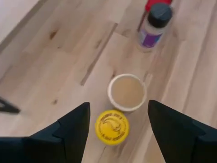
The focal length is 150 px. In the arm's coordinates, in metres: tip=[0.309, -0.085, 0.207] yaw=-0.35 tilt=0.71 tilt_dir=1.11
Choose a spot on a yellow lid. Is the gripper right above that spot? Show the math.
Yellow lid: at (112, 128)
Spot straight below the gripper: (105, 121)
Gap right in the picture ≈ 0.010 m
Gap up in the picture ≈ -0.008 m
Picture right, in the arm's axes = (cos(yaw), sin(yaw)) = (cos(-0.35), sin(-0.35)) = (0.939, -0.343)
Picture up, in the arm's axes = (-sin(yaw), cos(yaw)) = (0.343, 0.939)
Move = gap right × picture right + gap up × picture up = 0.010 × (0.939, -0.343) + (-0.008) × (0.343, 0.939) = (0.007, -0.011) m
Target = tip + move = (0.309, -0.085) + (0.007, -0.011) = (0.316, -0.096) m
Length of the move = √(0.007² + (-0.011)²) = 0.013 m
Lined up (within 0.02 m)? 0.013 < 0.02, so yes
